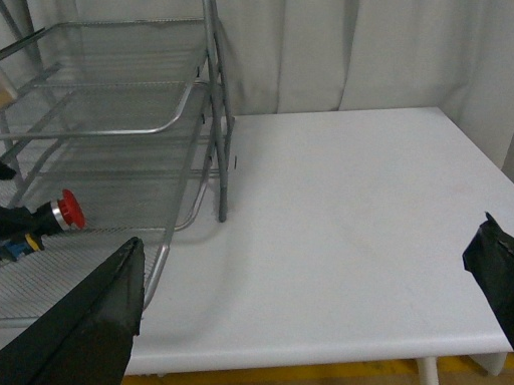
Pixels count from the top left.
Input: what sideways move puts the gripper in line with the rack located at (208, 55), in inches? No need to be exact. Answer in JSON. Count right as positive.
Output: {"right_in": -3}
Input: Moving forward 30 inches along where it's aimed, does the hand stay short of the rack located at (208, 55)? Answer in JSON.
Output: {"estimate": false}
